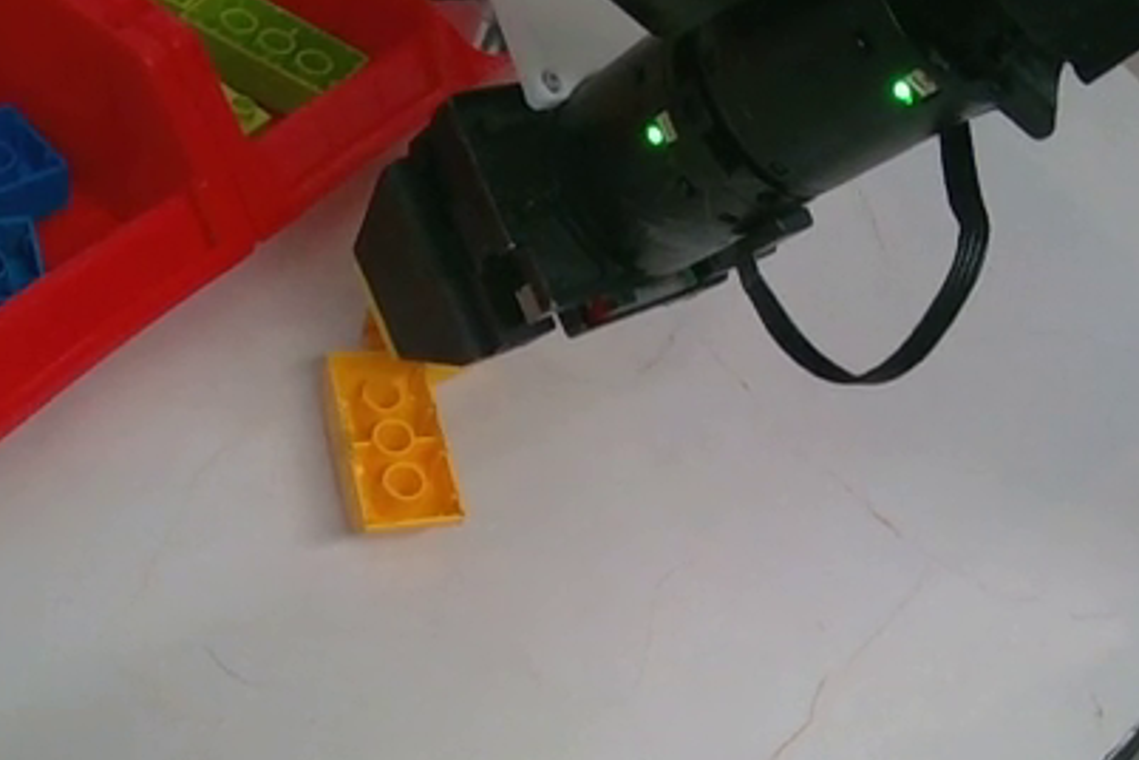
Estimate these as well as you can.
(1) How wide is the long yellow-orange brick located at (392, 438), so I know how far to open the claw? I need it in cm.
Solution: 3.3 cm
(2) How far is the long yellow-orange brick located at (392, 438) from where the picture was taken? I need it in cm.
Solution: 34.9 cm
